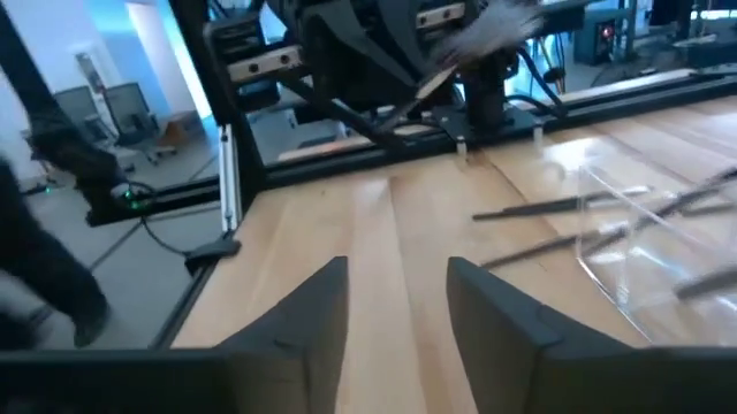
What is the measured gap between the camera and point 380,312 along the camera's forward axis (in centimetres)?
28.3

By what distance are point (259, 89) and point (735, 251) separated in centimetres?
34.9

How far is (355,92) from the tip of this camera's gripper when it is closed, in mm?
149

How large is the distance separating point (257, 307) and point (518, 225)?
0.245m

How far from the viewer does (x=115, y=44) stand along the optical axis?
13.809 ft

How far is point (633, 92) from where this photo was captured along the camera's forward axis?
1.812 feet

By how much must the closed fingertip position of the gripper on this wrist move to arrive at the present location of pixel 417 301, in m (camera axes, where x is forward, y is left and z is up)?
(0.175, -0.029, -0.052)

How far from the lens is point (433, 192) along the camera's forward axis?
0.439m

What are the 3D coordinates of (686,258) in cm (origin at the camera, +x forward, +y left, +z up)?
(26.5, -23.0, -3.5)

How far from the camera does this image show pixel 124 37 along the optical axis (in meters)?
4.275

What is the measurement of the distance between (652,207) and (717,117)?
249 mm

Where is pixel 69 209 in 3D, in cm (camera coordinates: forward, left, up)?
(347.1, 276.9, -0.3)

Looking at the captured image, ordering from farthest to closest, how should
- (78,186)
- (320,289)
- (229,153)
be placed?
(78,186), (229,153), (320,289)

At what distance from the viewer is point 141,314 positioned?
168.0 centimetres

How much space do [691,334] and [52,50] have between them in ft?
17.313

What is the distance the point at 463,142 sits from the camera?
1.683ft

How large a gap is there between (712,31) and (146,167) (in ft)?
18.036

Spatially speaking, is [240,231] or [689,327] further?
[240,231]

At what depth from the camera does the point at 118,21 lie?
4.229 metres

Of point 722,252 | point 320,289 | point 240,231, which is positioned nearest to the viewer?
point 320,289

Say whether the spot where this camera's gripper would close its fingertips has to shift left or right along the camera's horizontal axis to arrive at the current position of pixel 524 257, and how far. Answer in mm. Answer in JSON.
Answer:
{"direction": "right", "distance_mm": 119}

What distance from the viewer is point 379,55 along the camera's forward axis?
0.208m

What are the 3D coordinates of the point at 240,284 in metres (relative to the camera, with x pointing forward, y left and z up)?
(0.356, 0.120, -0.072)

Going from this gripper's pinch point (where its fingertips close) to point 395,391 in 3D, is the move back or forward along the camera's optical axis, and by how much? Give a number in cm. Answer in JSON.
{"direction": "forward", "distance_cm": 11.2}

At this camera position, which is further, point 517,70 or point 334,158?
point 334,158

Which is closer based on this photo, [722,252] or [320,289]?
[320,289]

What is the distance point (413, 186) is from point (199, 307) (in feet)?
0.889
